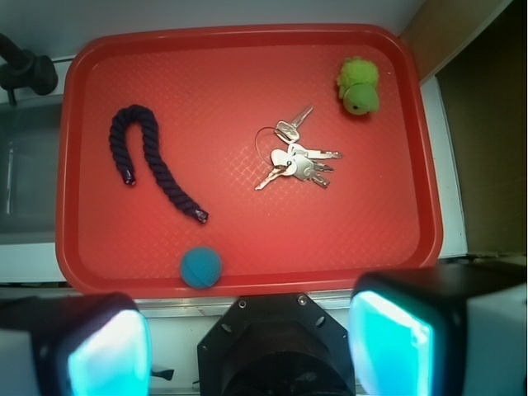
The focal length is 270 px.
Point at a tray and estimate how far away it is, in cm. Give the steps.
Pixel: (247, 285)
Edges: (58, 170), (430, 151)
Apparent size = √((430 - 58)² + (170 - 151)²) = 372 px
True size ≈ 43.7 cm
Distance from the camera = focal length · true size / apparent size = 270 · 43.7 / 372 = 31.7 cm
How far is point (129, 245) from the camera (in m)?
0.31
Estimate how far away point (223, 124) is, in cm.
32.7
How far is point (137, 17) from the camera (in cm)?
31.3
